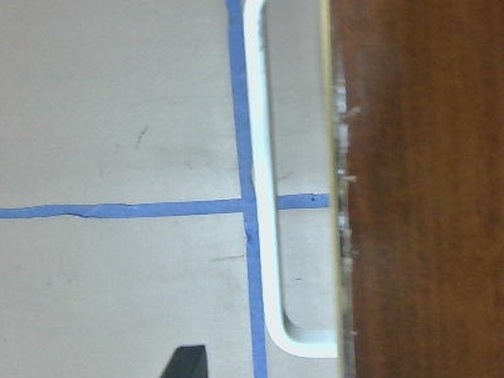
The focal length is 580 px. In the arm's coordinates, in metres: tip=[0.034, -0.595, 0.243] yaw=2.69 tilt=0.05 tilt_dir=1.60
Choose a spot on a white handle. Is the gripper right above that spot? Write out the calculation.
White handle: at (301, 342)
Spot straight below the gripper: (371, 299)
Error right in the picture ~ -0.028 m
Error up in the picture ~ -0.043 m
Picture right, in the arm's axes = (cos(yaw), sin(yaw)) = (cos(2.69), sin(2.69)) = (-0.900, 0.436)
Picture up, in the arm's axes = (-sin(yaw), cos(yaw)) = (-0.436, -0.900)
Move = error right * picture right + error up * picture up = -0.028 * (-0.900, 0.436) + (-0.043) * (-0.436, -0.900) = (0.044, 0.026) m
New position = tip + move = (0.034, -0.595) + (0.044, 0.026) = (0.078, -0.569) m
Distance to move = sqrt(0.044**2 + 0.026**2) = 0.051 m
Lined up (within 0.02 m)? 0.051 >= 0.02, so no
